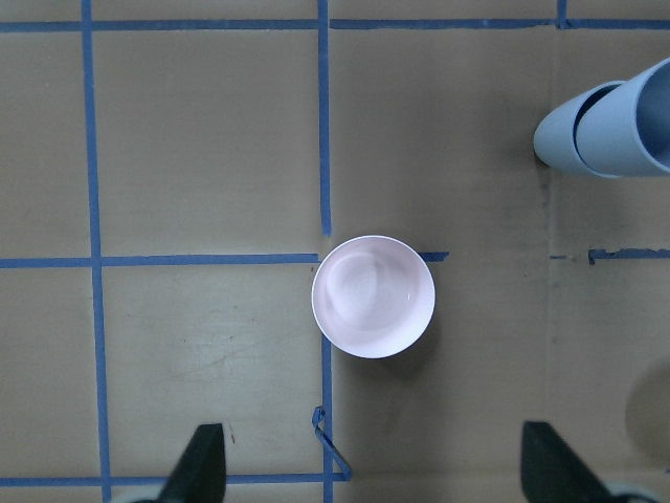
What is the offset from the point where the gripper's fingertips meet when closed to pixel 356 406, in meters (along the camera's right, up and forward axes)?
(0.006, -0.108, 0.359)

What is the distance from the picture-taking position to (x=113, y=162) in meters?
0.498

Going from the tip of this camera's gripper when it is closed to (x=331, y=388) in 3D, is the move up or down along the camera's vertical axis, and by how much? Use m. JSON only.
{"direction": "down", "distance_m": 0.088}

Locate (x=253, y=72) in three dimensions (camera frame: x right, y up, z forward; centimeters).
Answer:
(-8.7, 18.1, 49.4)

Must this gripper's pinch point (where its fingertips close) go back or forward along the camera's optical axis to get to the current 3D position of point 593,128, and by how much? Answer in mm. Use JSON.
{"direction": "forward", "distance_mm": 217}

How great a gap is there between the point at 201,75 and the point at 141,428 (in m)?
0.375

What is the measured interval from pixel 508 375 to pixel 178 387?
353 mm

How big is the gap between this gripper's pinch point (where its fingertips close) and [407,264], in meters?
0.330

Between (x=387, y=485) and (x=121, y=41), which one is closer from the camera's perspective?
(x=121, y=41)

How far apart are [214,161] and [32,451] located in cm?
36.6

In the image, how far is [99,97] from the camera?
49.3 cm

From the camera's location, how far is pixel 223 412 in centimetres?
51.8

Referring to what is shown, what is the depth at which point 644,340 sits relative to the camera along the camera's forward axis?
0.520 m

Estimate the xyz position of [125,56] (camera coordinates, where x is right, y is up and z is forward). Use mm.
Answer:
(-218, 198, 490)

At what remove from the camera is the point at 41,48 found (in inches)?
19.22

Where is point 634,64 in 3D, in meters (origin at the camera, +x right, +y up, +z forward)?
(0.306, 0.193, 0.500)

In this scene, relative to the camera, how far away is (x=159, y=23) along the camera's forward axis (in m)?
0.489

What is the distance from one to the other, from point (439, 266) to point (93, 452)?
41.9 cm

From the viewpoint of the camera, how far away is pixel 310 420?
0.520 meters

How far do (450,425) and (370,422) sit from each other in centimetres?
8.7

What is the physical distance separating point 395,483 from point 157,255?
35.3 centimetres

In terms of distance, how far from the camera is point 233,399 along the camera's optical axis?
51.7cm

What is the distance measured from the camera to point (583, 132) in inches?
15.43
